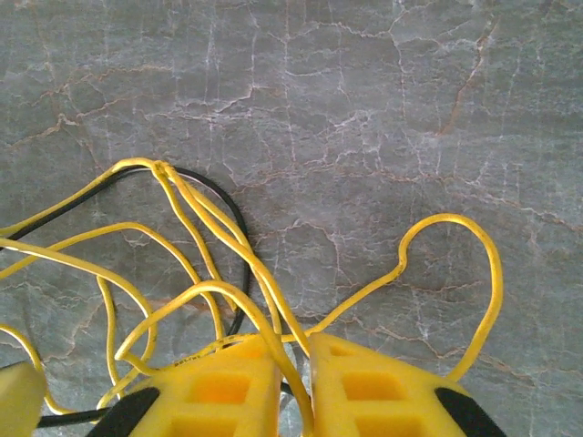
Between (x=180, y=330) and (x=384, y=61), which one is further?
(x=180, y=330)

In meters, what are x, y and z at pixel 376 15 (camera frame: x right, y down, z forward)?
(0.030, -0.075, 0.132)

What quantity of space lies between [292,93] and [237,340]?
0.11 meters

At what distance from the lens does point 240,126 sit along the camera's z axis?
150 millimetres

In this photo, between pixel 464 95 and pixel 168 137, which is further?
pixel 168 137

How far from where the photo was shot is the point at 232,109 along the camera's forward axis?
0.495 feet

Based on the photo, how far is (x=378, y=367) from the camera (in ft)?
0.24

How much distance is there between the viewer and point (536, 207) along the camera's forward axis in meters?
0.12

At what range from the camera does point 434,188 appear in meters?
0.13

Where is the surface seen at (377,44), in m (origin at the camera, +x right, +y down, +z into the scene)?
(0.031, -0.064, 0.133)

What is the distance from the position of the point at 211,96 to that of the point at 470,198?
0.11m

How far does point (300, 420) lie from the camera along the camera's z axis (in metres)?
0.15

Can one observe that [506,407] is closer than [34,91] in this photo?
Yes

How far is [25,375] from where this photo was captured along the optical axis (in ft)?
0.29

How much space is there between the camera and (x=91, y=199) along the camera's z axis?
0.17 m

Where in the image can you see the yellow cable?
[446,218]

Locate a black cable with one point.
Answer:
[239,223]

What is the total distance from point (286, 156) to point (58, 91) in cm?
12.8

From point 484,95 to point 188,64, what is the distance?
121 millimetres
